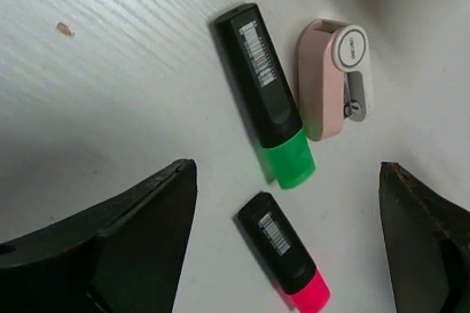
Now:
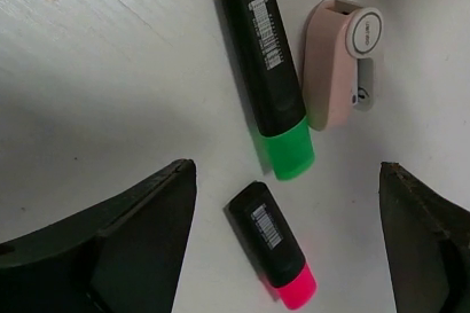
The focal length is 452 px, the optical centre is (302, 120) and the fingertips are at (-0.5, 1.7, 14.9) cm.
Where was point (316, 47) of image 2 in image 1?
[308, 65]
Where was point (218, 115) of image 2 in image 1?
[220, 130]
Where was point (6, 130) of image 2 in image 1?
[35, 148]
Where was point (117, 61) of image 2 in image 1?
[127, 85]
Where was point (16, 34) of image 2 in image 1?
[42, 67]
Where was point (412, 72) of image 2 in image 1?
[408, 84]
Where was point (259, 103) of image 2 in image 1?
[257, 118]
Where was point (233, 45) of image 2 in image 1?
[229, 66]
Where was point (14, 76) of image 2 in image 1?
[41, 102]
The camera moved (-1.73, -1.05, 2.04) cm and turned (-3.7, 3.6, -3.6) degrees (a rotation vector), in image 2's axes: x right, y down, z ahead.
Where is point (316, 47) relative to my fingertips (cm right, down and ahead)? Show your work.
In image 1: (308, 65)
Lens distortion: small
Without the rotation = (308, 65) rotated by (3.7, -3.6, 3.6) degrees = (284, 35)
Parallax in x = 284 - 316 = -32 px
Pixels from centre = 284 - 302 = -18 px
Depth = (focal length * move right - pixels from centre * move ahead) / parallax = (452 * (-1.73) - (-18) * 2.04) / (-32) = (-781.96 - (-36.72)) / (-32) = -745.24 / (-32) = 23.3 cm
Right of the camera = (x - centre x) * depth / focal length = (316 - 302) * 23.3 / 452 = 0.7 cm
Down from the camera = (y - centre y) * depth / focal length = (47 - 120) * 23.3 / 452 = -3.8 cm
Offset = (right, down, depth) - fingertips = (0.7, -3.8, 23.3) - (-0.5, 1.7, 14.9) = (1.2, -5.5, 8.4) cm
Is that point where the fingertips would close? no
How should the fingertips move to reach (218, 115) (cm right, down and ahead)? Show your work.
In image 1: (220, 130)
Lens distortion: small
Without the rotation = (220, 130) rotated by (3.7, -3.6, 3.6) degrees = (191, 95)
Parallax in x = 191 - 218 = -27 px
Pixels from centre = 191 - 302 = -111 px
Depth = (focal length * move right - pixels from centre * move ahead) / parallax = (452 * (-1.73) - (-111) * 2.04) / (-27) = (-781.96 - (-226.44)) / (-27) = -555.52 / (-27) = 20.6 cm
Right of the camera = (x - centre x) * depth / focal length = (218 - 302) * 20.6 / 452 = -3.8 cm
Down from the camera = (y - centre y) * depth / focal length = (115 - 120) * 20.6 / 452 = -0.2 cm
Offset = (right, down, depth) - fingertips = (-3.8, -0.2, 20.6) - (-0.5, 1.7, 14.9) = (-3.3, -1.9, 5.7) cm
Is that point where the fingertips would close? no
